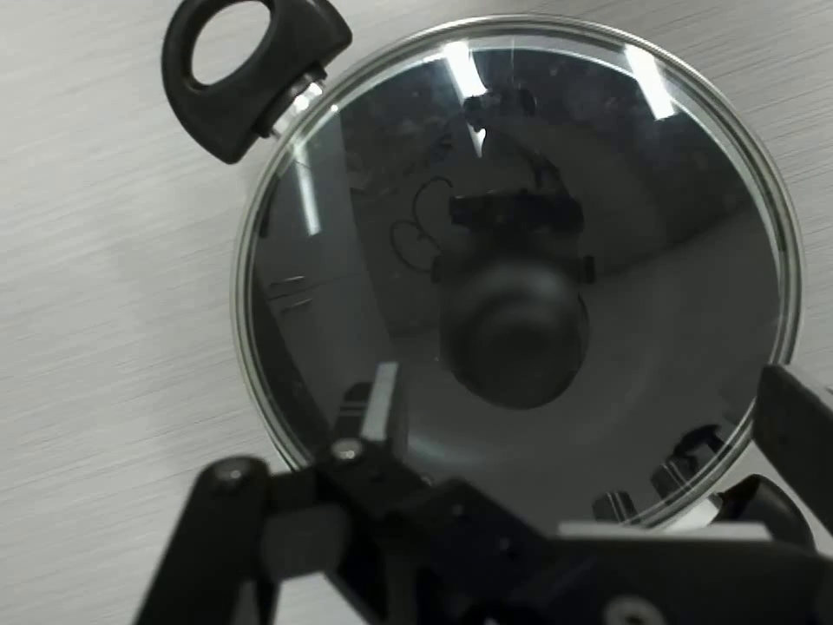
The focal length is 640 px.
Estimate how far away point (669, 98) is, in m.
0.26
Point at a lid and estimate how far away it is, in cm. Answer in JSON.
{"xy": [533, 272], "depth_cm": 24.2}
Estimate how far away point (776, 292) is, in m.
0.27
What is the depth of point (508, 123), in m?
0.28
